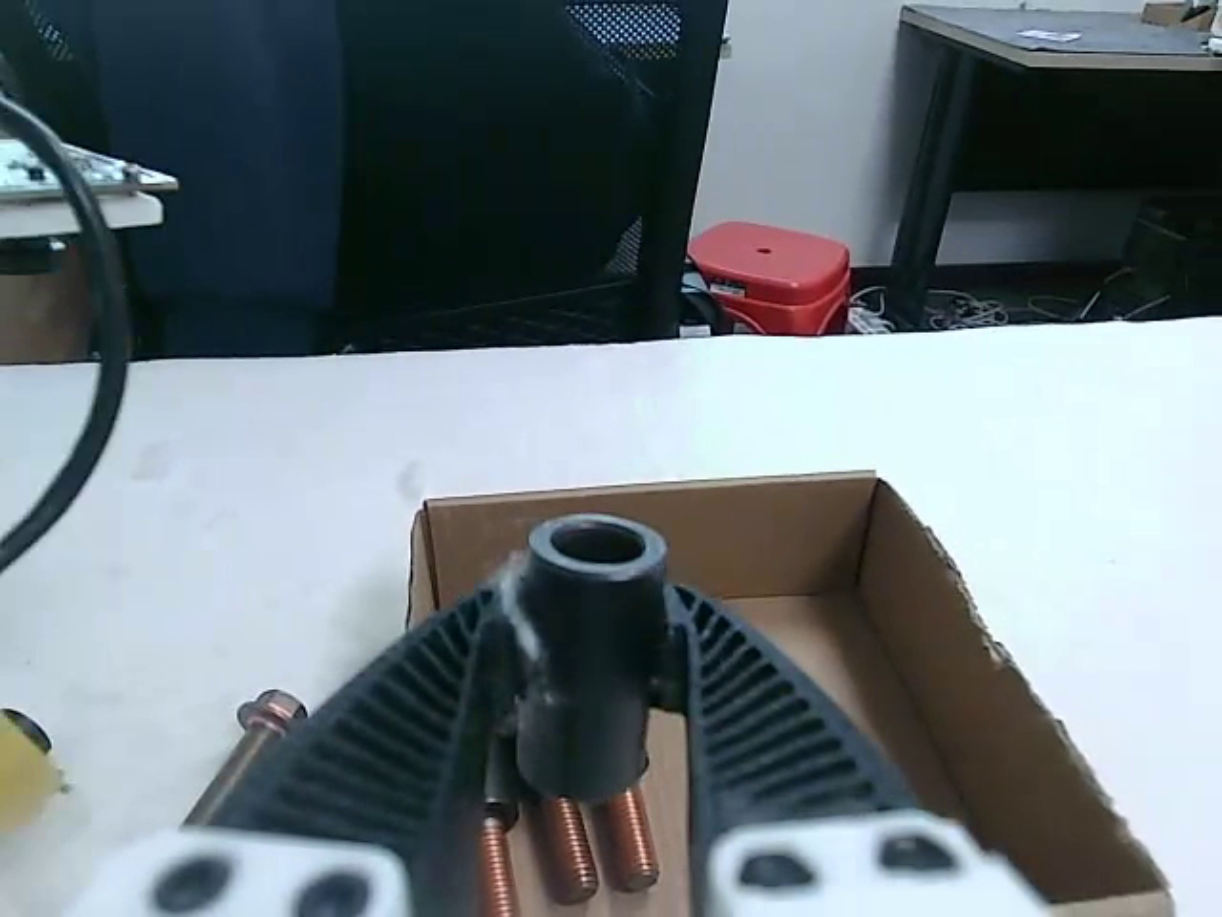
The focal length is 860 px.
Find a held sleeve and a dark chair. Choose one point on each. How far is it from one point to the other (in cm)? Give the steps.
Held sleeve: at (583, 669), depth ≈ 11.9 cm
Dark chair: at (518, 155), depth ≈ 55.2 cm
Gap in the image plane ≈ 23.2 cm
Depth gap = 55.2 − 11.9 = 43.3 cm
Total distance = √(gap in the image plane² + depth gap²) = √(23.2² + 43.3²) = 49.1 cm
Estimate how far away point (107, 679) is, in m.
0.266
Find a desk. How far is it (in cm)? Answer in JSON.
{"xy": [1070, 39], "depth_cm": 145.0}
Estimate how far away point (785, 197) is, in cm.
178.6
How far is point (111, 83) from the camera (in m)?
0.416
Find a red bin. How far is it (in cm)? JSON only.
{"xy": [768, 274], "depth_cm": 123.1}
